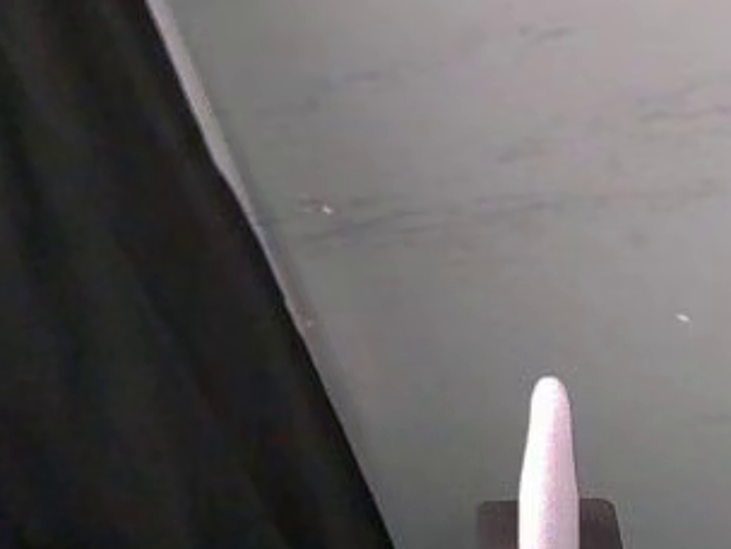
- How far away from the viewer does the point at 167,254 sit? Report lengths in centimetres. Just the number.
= 95.0
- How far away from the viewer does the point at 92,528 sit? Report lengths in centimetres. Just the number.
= 97.1
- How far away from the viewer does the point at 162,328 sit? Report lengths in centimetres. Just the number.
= 96.7
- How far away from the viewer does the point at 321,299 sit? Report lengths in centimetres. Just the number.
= 97.2
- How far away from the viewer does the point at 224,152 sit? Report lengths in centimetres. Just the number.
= 95.7
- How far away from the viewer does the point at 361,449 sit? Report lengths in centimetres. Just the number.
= 103.3
